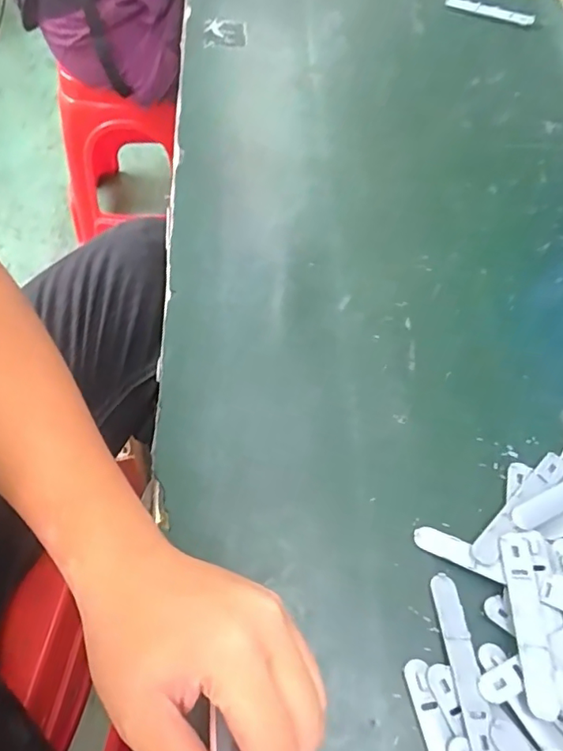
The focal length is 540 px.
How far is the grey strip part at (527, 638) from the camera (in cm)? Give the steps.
Endpoints: (514, 532), (549, 722)
Actual size ≈ 10.6 cm
Apparent size = √((549 − 514)² + (722 − 532)²) = 193 px
Depth = focal length × actual size / apparent size = 540 × 10.6 / 193 = 29.7 cm
